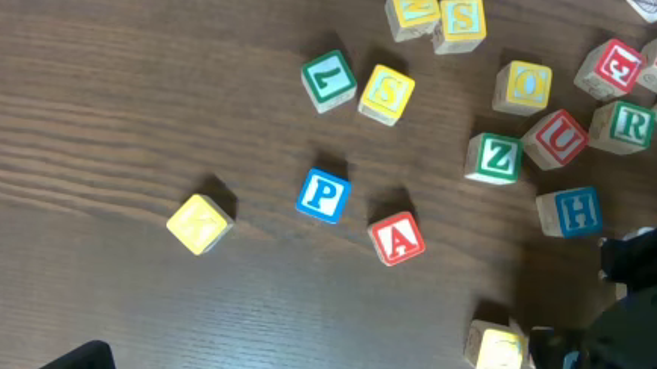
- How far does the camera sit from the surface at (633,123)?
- 0.341 meters
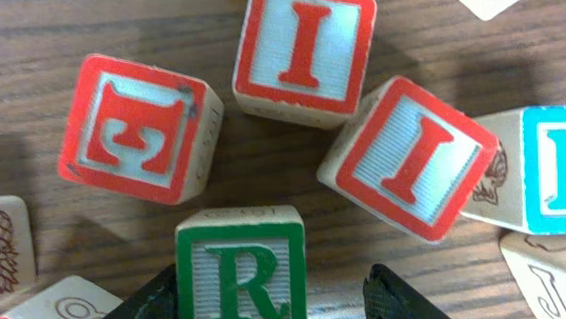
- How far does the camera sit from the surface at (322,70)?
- 0.080 meters
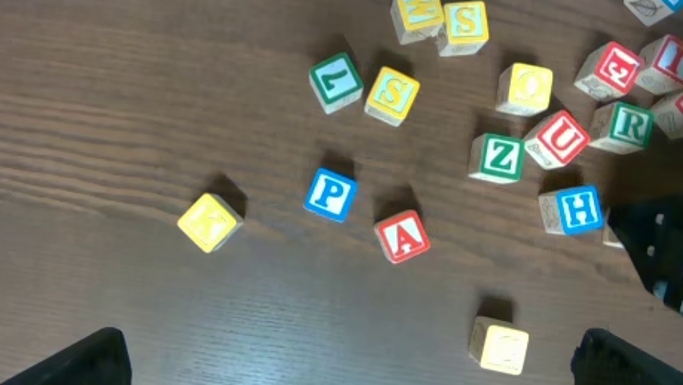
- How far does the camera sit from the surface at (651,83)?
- 0.366 meters
